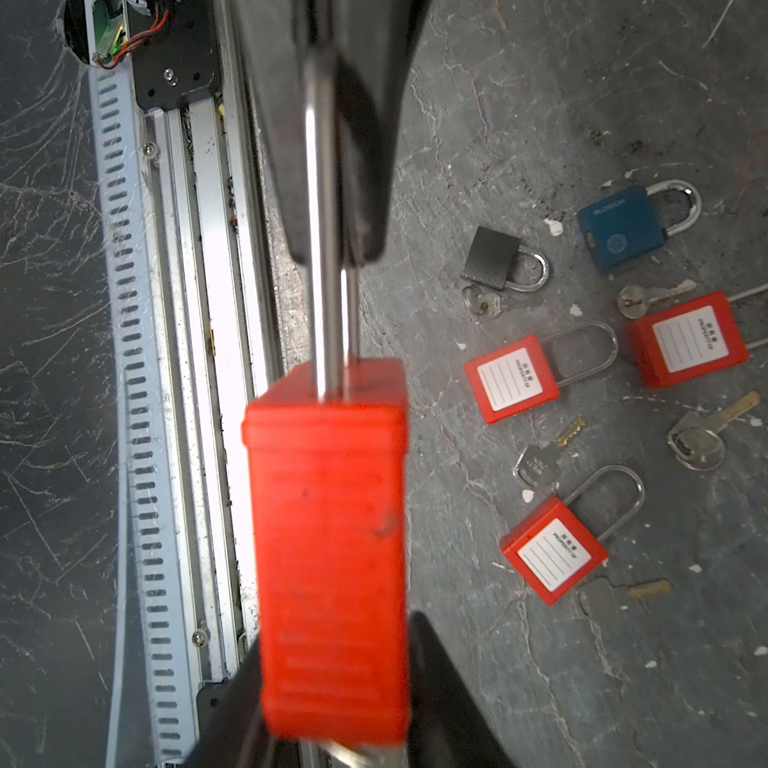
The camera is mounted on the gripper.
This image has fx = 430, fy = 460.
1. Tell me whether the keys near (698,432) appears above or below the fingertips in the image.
above
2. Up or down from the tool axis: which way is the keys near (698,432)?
down
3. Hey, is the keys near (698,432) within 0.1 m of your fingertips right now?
no
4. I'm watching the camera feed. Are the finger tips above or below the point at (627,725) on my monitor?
above
